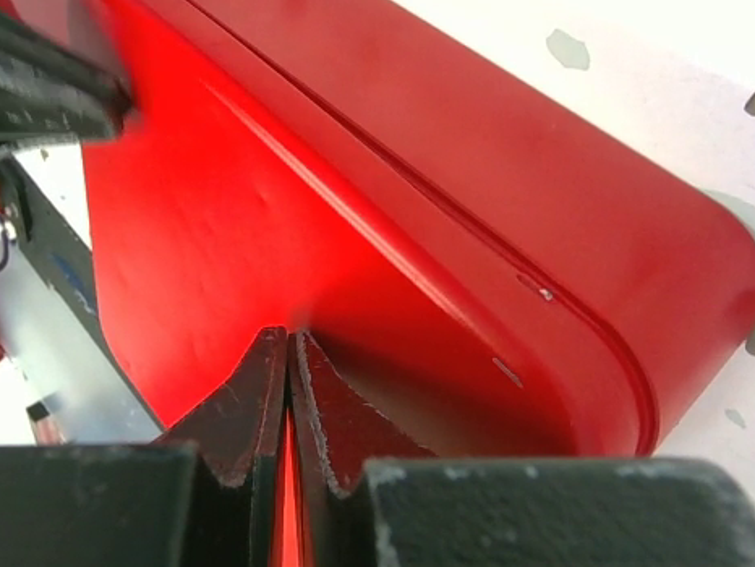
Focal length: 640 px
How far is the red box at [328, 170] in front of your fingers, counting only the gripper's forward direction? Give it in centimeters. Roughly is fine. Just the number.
1
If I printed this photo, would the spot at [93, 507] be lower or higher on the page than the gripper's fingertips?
lower
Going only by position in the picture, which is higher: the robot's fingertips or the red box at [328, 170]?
the red box at [328, 170]
